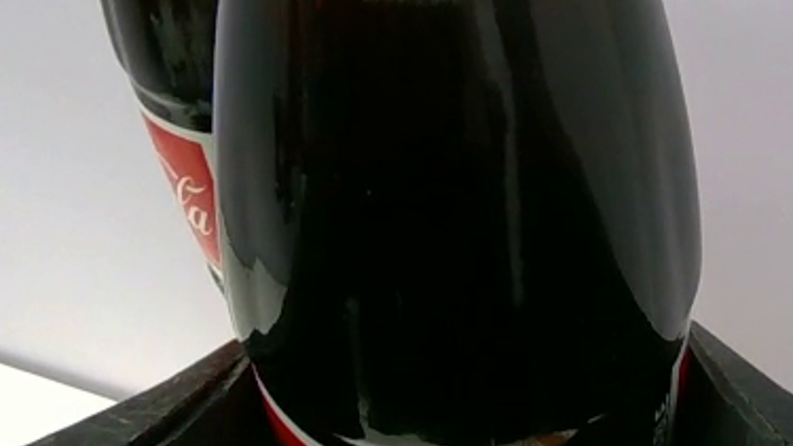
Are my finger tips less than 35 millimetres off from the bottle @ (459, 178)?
no
